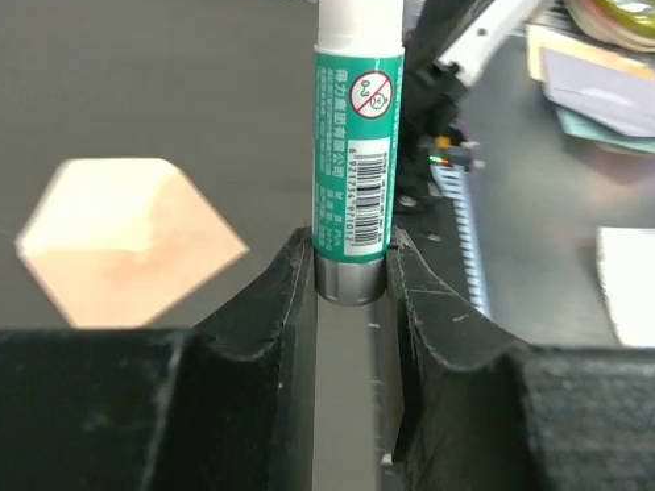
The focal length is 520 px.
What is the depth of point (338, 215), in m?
0.119
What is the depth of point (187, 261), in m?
0.492
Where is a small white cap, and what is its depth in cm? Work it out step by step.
Location: (361, 13)
Endpoints: (319, 15), (402, 18)
Apparent size = sqrt((402 - 319)^2 + (18 - 15)^2) = 83 px
Physical size ≈ 1.7 cm
Depth = focal length * physical size / apparent size = 520 * 1.7 / 83 = 10.7 cm
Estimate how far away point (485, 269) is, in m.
0.575
